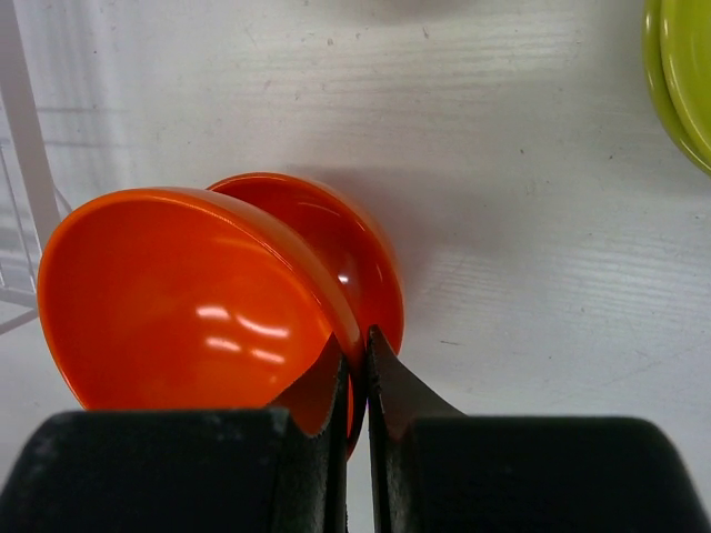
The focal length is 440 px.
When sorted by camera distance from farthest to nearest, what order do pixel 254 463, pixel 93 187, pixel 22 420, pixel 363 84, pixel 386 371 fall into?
pixel 22 420, pixel 93 187, pixel 363 84, pixel 386 371, pixel 254 463

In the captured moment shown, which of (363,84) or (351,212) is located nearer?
(351,212)

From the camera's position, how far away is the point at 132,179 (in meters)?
0.257

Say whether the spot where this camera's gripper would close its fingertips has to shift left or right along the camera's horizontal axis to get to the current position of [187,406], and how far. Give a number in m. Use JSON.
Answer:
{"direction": "left", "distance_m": 0.070}

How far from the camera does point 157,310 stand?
0.169m

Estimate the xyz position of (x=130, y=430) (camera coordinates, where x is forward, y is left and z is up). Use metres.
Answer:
(0.033, 0.018, -0.012)

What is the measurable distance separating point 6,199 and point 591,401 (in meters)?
0.385

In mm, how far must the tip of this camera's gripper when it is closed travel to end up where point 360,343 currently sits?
21

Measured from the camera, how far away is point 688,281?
0.606 feet

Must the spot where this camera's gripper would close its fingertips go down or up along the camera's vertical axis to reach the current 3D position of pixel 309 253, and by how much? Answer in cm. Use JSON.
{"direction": "up", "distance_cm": 2.3}

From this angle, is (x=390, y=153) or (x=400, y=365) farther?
(x=390, y=153)

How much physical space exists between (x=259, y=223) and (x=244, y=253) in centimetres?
4.7

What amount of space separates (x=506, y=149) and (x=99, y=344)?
0.182 meters

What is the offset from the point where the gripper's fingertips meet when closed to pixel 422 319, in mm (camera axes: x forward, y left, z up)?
(81, -32, -6)

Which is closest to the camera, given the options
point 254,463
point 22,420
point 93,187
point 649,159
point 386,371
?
point 254,463

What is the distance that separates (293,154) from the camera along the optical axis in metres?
0.220

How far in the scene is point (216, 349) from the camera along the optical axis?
0.588 ft

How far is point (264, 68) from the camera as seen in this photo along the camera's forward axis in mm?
210

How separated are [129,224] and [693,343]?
235mm

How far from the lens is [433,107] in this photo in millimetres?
192

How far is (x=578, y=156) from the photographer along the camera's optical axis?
0.182 m

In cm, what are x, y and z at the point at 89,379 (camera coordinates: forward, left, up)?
(16.0, 10.2, -3.9)

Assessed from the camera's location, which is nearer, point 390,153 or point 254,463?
point 254,463

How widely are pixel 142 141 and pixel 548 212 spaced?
219mm

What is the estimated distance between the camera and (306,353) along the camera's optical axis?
0.175m

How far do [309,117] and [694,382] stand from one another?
0.718 ft

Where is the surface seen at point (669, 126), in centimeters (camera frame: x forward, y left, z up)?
(12.4, -8.8, 4.2)
